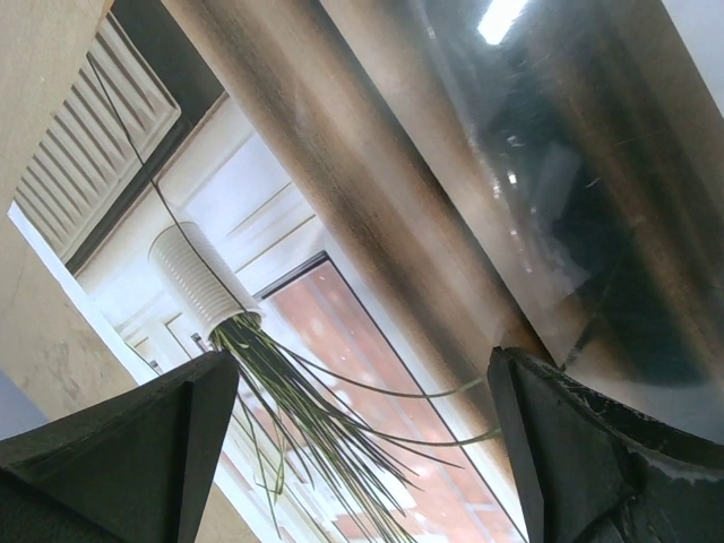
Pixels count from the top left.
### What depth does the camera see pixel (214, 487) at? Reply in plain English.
301 millimeters, roughly.

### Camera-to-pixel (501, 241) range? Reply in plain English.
Looks like 133 millimeters.

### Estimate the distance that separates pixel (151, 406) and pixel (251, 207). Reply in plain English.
The distance is about 91 millimeters.

